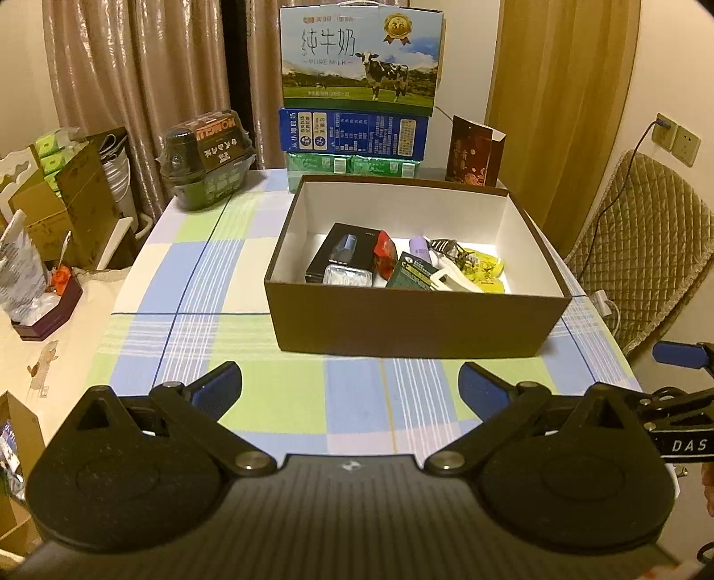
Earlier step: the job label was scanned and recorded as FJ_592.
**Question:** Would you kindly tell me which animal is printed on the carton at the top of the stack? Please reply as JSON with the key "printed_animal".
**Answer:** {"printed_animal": "cow"}

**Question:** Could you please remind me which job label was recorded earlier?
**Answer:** It was FJ_592.

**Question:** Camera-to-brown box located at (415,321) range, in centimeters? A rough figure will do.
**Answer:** 35cm

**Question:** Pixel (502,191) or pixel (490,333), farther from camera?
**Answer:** Pixel (502,191)

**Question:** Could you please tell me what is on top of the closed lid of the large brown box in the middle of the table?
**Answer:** The large brown box in the middle of the table is actually open, with no lid on it.

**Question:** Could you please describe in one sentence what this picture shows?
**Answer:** A black two-armed gripper device is in front of a table with a checked cloth, on which an open box of assorted small items sits before some stacked cartons, with curtains and more boxes around the room.

